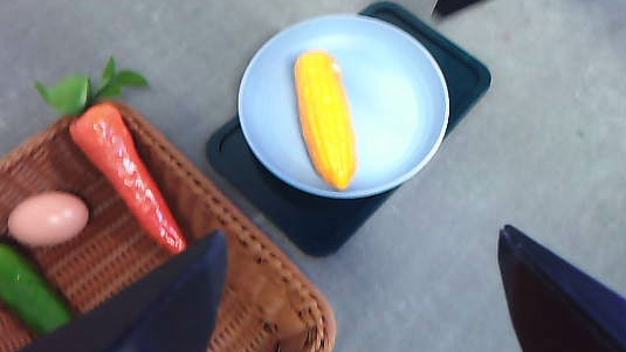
1. Please work out how wide the orange-yellow corn is. Tell me briefly.
The breadth of the orange-yellow corn is about 1.9 inches.
2. If I'm looking through this camera, how far away is the green vegetable? Answer in a sentence.
From where the picture was taken, the green vegetable is about 15.9 inches away.
3. Which is nearer in depth, the black tray or the light-blue plate? Answer in a sentence.
Depth-wise, of the black tray and the light-blue plate, the nearer is the black tray.
